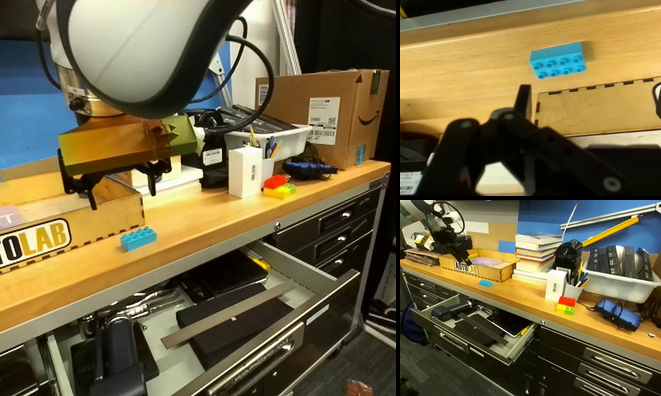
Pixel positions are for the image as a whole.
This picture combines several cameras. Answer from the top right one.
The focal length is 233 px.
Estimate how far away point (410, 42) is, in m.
0.313
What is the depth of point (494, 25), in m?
0.294
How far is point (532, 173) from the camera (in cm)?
10.0
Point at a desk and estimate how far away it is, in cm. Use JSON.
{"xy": [453, 68], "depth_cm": 33.9}
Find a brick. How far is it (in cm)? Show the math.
Position in the image: (558, 60)
Edge pixels: (531, 66), (583, 56)
Span in pixels = sqrt((583 - 531)**2 + (66 - 56)**2) = 53 px
Actual span ~ 6.6 cm
Depth = focal length * actual span / span in pixels = 233 * 6.6 / 53 = 29.0 cm
